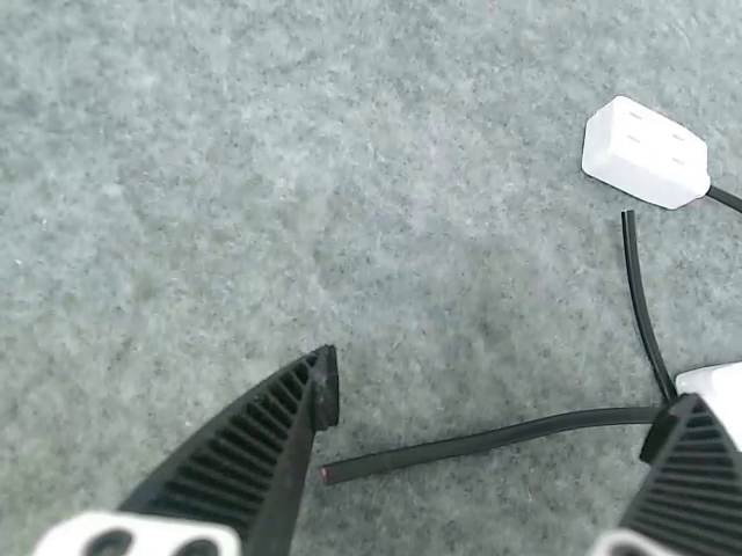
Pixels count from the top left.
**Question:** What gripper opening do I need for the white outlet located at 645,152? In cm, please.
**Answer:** approximately 3.3 cm

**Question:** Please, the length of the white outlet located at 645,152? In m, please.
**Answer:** approximately 0.054 m

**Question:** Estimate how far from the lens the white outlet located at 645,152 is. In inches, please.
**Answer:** approximately 8.1 in

